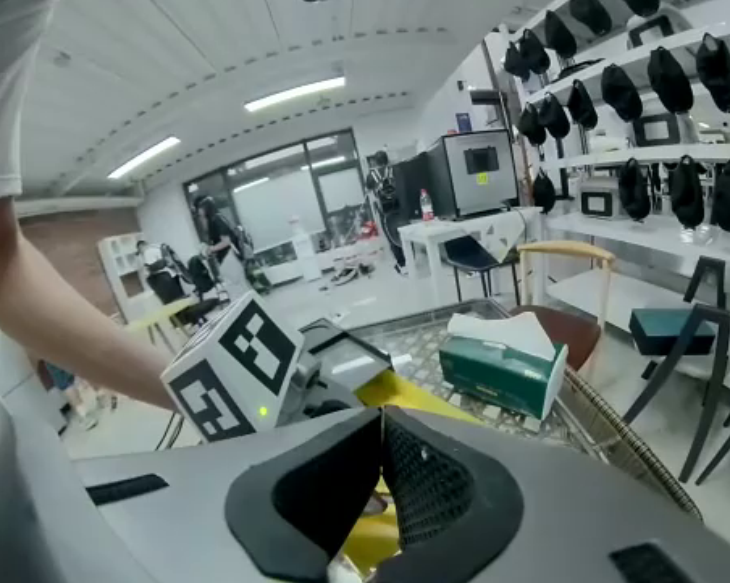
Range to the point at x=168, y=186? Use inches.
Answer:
151.8 inches from the camera.
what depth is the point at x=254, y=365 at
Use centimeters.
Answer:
Looks like 14.2 centimeters.
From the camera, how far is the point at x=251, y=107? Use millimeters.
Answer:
2321 millimeters.
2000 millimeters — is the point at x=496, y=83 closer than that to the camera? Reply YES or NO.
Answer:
NO.
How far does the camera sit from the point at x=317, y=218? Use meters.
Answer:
4.502 meters.
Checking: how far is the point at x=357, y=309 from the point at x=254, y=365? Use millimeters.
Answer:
That's roughly 2433 millimeters.
